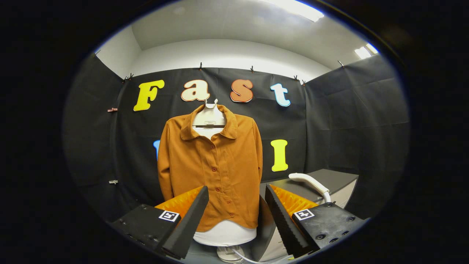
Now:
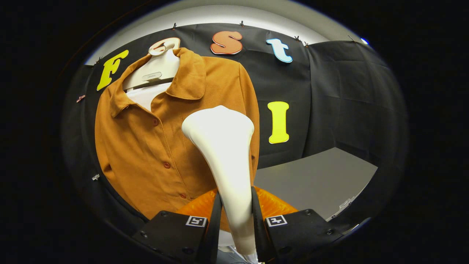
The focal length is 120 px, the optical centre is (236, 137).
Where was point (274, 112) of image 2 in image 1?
[276, 148]
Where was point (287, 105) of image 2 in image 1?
[286, 142]
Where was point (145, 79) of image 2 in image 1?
[206, 123]
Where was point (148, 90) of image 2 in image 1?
[208, 130]
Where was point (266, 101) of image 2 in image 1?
[269, 139]
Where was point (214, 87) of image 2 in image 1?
[241, 133]
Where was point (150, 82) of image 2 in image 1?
[207, 125]
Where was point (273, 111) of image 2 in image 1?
[275, 147]
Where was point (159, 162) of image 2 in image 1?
[209, 168]
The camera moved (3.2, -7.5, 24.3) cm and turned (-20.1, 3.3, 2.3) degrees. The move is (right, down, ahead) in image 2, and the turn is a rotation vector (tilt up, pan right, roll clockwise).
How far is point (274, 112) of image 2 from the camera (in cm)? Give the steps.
Match in image 1: (276, 148)
Lens distortion: small
Corrected for the turn = (276, 148) rotated by (20.1, -3.3, -2.3) degrees = (269, 104)
Shift in y = 104 − 112 = -8 px, too small to triangulate
Estimated depth ≈ 76.9 cm
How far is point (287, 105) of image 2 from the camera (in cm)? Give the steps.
Match in image 1: (286, 142)
Lens distortion: too large to triangulate
Estimated depth ≈ 78.2 cm
